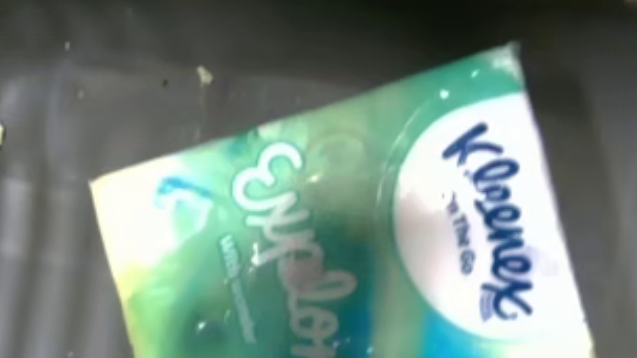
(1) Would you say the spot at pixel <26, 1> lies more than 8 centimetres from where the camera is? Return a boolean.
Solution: True
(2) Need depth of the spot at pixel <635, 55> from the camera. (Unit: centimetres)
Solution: The camera is 12.7 centimetres from the spot at pixel <635, 55>.
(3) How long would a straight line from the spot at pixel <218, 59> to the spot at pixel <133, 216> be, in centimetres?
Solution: About 4.1 centimetres apart.
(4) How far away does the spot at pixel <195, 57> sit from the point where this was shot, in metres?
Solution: Around 0.142 metres.
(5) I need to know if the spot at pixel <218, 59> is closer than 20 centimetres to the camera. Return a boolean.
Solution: True
